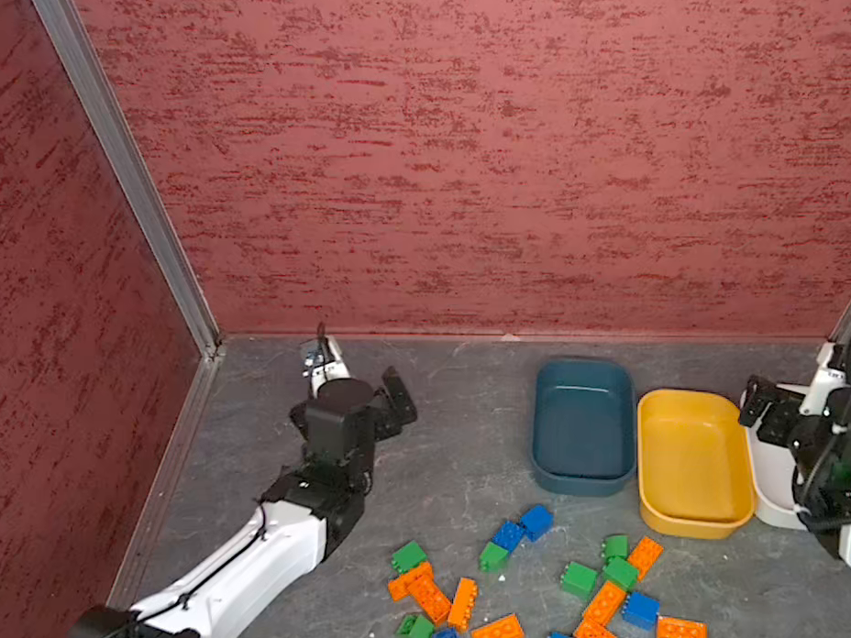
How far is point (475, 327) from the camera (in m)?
1.259
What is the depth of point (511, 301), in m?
1.197
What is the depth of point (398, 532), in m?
0.993
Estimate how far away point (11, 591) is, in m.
0.778
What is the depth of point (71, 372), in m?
0.879
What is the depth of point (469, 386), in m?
1.180
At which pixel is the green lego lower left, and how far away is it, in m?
(417, 626), 0.870 m
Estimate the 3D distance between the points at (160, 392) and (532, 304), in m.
0.657
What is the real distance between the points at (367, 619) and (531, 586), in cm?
23.1
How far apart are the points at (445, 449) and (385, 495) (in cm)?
12.4
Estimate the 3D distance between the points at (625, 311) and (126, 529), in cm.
90.8
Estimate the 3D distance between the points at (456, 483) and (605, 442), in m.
0.252
